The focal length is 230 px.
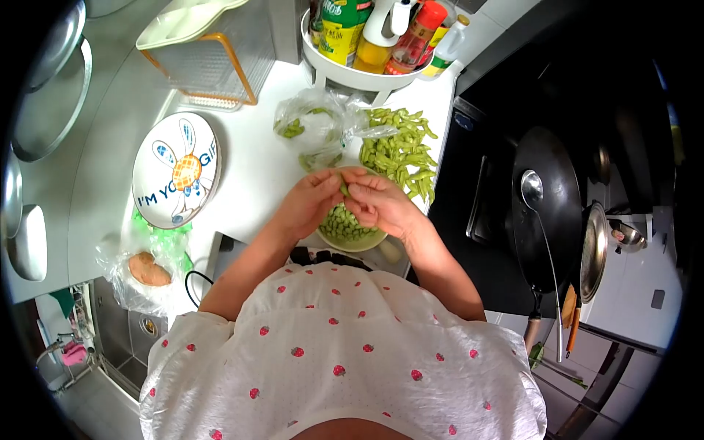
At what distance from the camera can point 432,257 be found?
0.303m

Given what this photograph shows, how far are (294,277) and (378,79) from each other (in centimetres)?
33.8

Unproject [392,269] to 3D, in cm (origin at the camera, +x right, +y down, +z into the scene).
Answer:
(9.1, 10.4, 44.5)

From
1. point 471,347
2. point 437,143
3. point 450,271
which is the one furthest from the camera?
point 437,143

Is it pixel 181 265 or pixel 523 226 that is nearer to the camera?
pixel 181 265

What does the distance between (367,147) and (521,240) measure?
0.427 metres

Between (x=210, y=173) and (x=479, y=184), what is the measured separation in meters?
0.609

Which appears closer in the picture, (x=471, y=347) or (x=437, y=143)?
(x=471, y=347)

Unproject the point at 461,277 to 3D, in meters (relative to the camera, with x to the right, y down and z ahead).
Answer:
(0.168, 0.087, 0.295)

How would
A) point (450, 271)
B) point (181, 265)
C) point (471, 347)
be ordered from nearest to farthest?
1. point (471, 347)
2. point (450, 271)
3. point (181, 265)

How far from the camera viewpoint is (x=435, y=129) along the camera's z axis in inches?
18.48

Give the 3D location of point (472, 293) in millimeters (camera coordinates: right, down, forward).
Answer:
(185, 112, 287)

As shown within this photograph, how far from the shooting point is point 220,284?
267mm

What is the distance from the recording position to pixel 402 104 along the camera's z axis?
454mm

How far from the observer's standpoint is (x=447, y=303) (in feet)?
0.950

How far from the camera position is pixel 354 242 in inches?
17.07

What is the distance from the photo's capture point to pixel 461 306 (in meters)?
0.282

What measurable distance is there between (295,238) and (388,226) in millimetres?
131

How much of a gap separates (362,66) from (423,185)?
0.269 meters

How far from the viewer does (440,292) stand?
0.971ft

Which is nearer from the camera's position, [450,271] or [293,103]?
[450,271]

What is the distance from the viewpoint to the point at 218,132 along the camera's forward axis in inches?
15.61

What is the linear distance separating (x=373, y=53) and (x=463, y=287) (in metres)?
0.378
